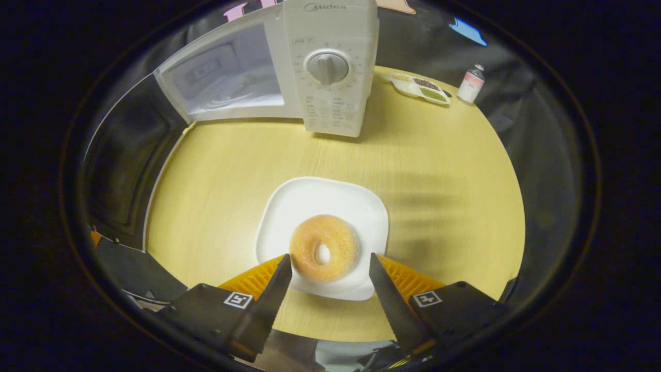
i need the depth for the donut seen at (324, 248)
Give it in mm. Leave out the unit.
167
Between the sectioned dish seen at (418, 86) and the table seen at (444, 170), which is at greater depth?
sectioned dish
Tell me the distance from the camera to the white square plate seen at (330, 202). Give it in mm. Leave out the unit.
203
how about pixel (286, 258), is it farther than 70 millimetres from the camera
yes
70 millimetres: is pixel (348, 259) farther than that from the camera?
yes
Please give distance of the table seen at (444, 170) from pixel (197, 250). Give it in mm. Leave out the unit.
422
